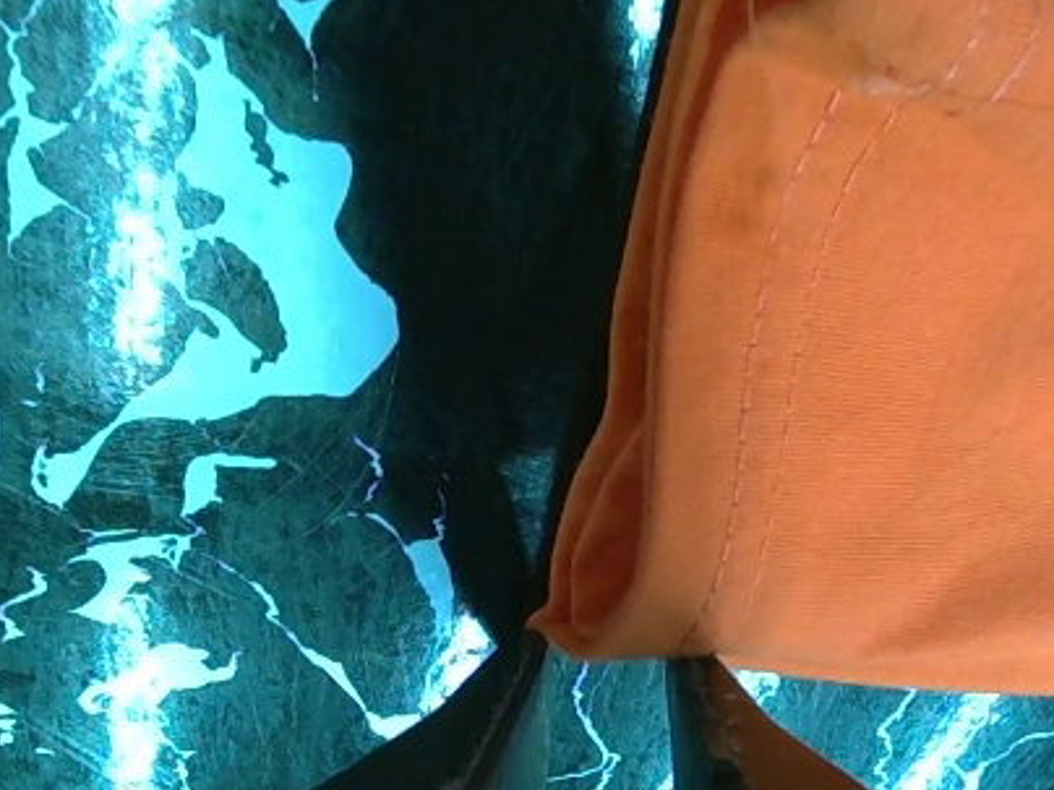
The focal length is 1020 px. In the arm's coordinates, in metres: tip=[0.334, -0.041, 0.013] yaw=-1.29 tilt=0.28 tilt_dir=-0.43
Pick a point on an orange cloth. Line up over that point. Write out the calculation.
Orange cloth: at (1034, 308)
Going straight down, the gripper lands at: (604, 660)
Gap right in the image: about 0.052 m
Gap up in the image: about 0.054 m
Image right, in the arm's axes = (cos(yaw), sin(yaw)) = (cos(-1.29), sin(-1.29)) = (0.277, -0.961)
Image up, in the arm's axes = (-sin(yaw), cos(yaw)) = (0.961, 0.277)
Move = gap right * image right + gap up * image up = 0.052 * (0.277, -0.961) + 0.054 * (0.961, 0.277) = (0.066, -0.035) m
Goal = tip + move = (0.334, -0.041) + (0.066, -0.035) = (0.400, -0.076) m
Distance to move = sqrt(0.066^2 + (-0.035)^2) = 0.075 m
Lined up to begin with (within 0.02 m)? 0.075 >= 0.02, so no
